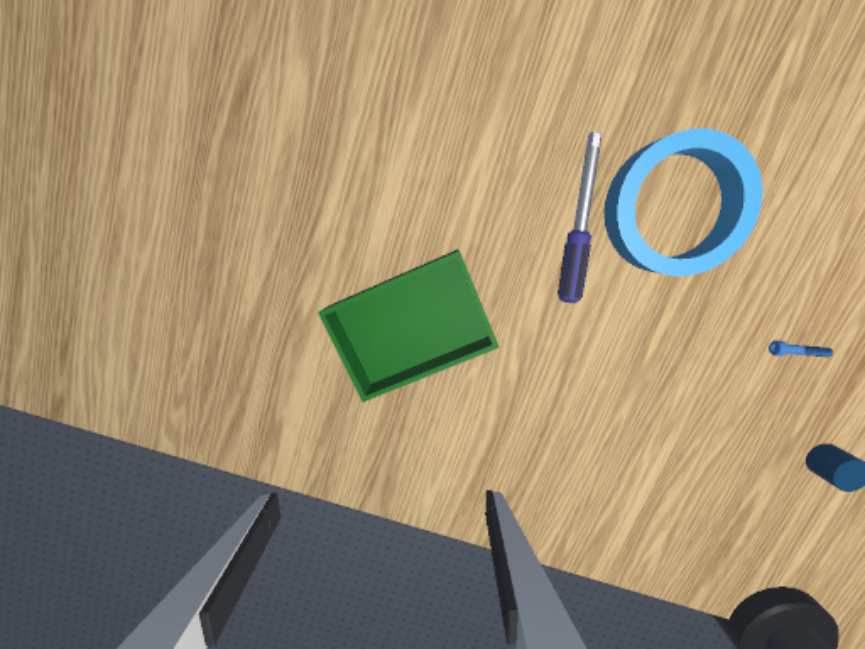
In the photo, does the roll of tape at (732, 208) appear to the left of the hand? Reply YES or NO.
NO.
Relative move from jaws to the screwdriver? Reply in plain English.
About 122 mm to the right, 70 mm up and 203 mm forward.
Determine how far the end effector tips are from the tray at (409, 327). Reply in plain English.
The fingertips are 217 mm from the tray.
Quick one: lateral offset from the jaws to the bolt? Reply in plain English.
About 307 mm to the right.
teleop check: sideways distance from claw to the cylinder? Reply in plain English.
Roughly 344 mm to the right.
How far is the point at (271, 264) laterally from where the fingertips are? Reply in plain English.
I'd say 118 mm to the left.
Give the along-axis distance from the fingertip plane to the cylinder. Reply in plain English.
185 mm more.
